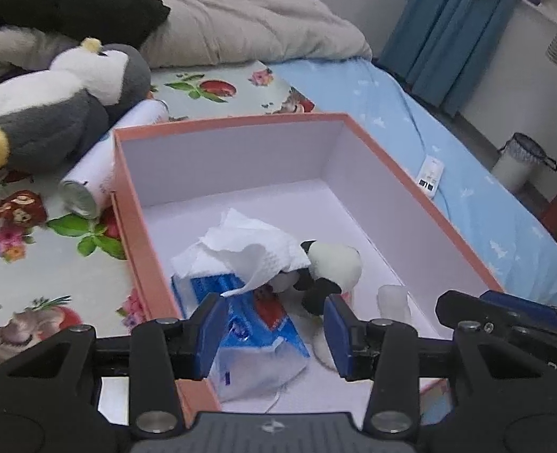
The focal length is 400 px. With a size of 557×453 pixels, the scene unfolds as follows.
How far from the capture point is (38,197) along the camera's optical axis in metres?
0.407

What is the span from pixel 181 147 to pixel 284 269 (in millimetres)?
188

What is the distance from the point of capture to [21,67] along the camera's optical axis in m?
0.532

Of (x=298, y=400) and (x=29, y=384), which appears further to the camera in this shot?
(x=298, y=400)

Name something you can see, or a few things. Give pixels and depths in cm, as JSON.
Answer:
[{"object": "white can", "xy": [96, 174], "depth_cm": 40.9}, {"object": "small black-and-white plush", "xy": [332, 268], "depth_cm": 37.5}, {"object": "blue tissue pack", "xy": [254, 329], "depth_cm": 32.5}, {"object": "orange-rimmed box", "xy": [222, 126], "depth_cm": 43.5}, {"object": "small translucent cup", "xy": [392, 299], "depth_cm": 44.0}, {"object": "grey-and-white penguin plush", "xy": [52, 100], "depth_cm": 39.5}]

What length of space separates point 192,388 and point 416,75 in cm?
239.7

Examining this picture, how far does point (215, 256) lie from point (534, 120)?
87.56 inches

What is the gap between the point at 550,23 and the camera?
157.5 centimetres

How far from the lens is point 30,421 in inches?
2.04

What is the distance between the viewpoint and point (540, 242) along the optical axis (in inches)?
26.53

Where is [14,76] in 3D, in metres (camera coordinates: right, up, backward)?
(-0.460, 0.256, -0.545)

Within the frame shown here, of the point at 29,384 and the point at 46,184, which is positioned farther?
the point at 46,184

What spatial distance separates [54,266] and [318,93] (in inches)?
23.66

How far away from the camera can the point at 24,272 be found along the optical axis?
0.362 metres

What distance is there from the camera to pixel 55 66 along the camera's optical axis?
0.460 metres

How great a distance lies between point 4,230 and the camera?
383mm

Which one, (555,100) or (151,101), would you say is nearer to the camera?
(151,101)

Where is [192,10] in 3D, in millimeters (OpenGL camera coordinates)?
(-167, 416, -681)
